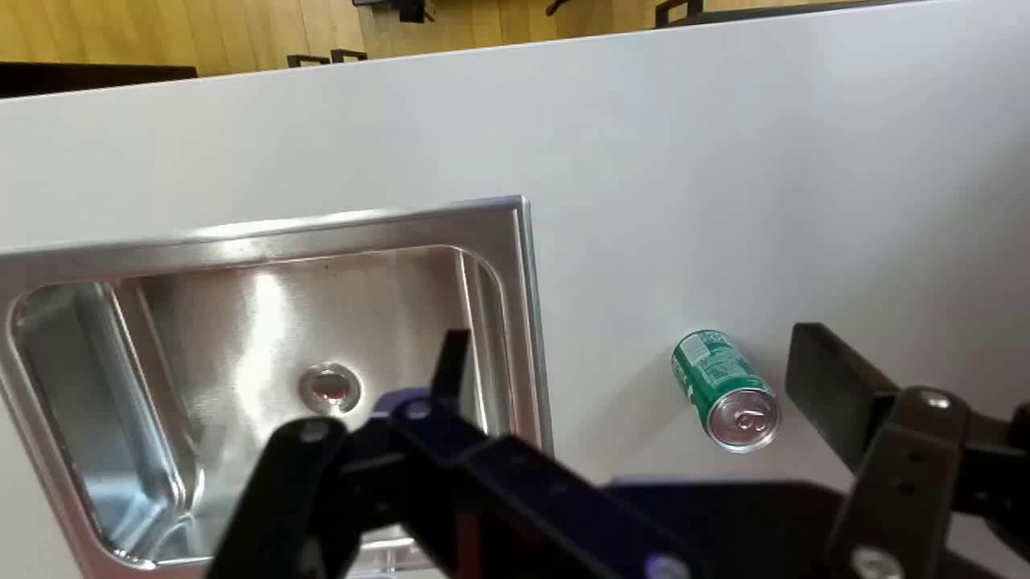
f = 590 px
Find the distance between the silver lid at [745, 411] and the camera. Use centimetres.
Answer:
42.6 centimetres from the camera.
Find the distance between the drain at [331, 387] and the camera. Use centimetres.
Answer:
62.1 centimetres from the camera.
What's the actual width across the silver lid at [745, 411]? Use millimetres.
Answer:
52 millimetres, roughly.
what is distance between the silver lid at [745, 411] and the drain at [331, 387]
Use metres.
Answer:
About 0.411 metres apart.
